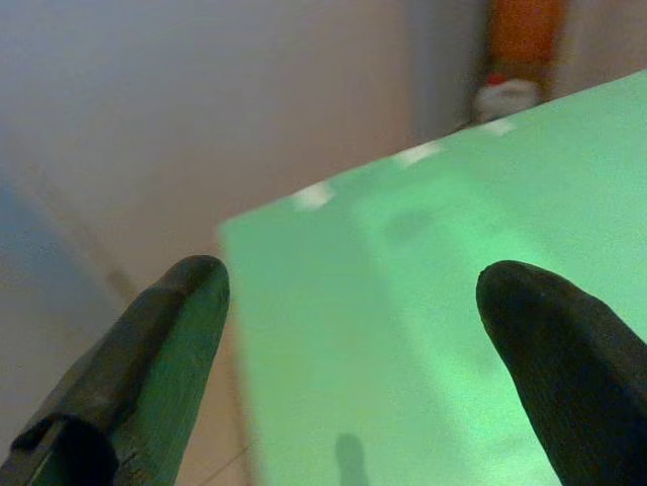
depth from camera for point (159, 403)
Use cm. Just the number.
6.5

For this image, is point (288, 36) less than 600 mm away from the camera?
no

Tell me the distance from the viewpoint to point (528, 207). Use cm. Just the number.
39.8

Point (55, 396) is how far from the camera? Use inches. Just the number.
2.3

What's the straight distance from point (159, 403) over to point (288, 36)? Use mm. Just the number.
866

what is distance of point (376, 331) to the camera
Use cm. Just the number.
32.9

